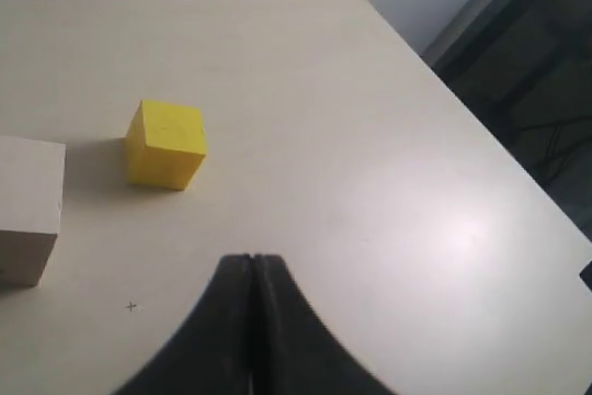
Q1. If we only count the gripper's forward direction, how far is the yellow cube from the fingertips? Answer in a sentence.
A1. The forward offset of the yellow cube from the gripper's fingertips along the tool axis is 37 cm.

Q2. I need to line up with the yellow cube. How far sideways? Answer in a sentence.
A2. The left-right offset of the yellow cube with respect to the end effector is 8 cm left.

